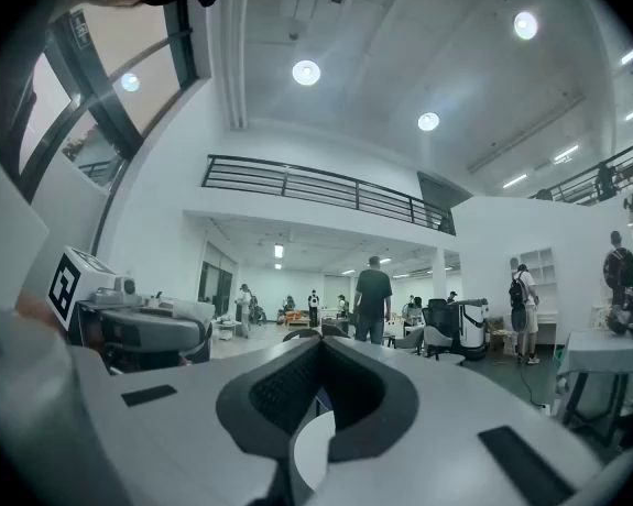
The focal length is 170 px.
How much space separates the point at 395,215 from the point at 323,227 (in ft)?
7.913

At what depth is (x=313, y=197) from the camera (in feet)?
12.760

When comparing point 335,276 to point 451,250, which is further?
point 335,276

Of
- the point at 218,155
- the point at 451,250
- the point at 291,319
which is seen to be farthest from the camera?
the point at 291,319

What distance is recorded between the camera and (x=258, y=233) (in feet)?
15.370

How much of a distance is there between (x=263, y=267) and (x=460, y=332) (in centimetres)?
732.7

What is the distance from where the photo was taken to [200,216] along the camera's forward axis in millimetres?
3189

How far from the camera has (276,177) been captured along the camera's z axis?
12.460 ft

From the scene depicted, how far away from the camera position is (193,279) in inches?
143.78

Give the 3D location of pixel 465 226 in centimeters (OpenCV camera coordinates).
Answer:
(491.4, -89.5, 438.3)

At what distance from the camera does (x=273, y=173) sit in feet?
12.468

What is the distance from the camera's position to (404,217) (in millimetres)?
4525

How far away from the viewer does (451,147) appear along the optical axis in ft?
16.816

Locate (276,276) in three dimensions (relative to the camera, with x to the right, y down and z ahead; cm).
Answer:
(-180.0, 107.6, 744.5)

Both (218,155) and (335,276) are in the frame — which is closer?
(218,155)

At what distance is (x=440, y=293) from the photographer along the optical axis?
3.976 meters

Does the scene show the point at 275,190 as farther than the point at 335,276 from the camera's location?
No

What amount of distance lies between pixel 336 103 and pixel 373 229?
13.964 ft

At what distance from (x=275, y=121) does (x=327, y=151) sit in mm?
1745

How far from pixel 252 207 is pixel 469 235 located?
6.278 meters

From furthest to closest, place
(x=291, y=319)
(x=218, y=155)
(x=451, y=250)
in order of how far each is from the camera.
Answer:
(x=291, y=319) → (x=451, y=250) → (x=218, y=155)

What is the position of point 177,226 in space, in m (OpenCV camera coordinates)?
(-2.817, -0.544, 2.824)

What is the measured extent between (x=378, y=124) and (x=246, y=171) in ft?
15.326
